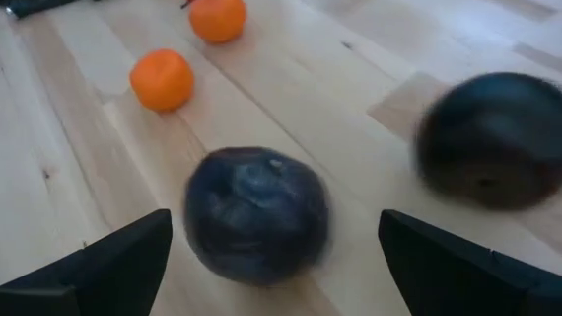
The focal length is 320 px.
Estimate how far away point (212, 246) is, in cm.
11.8
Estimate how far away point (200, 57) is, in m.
0.258
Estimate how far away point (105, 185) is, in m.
0.214
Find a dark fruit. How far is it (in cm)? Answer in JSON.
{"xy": [255, 202], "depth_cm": 11.8}
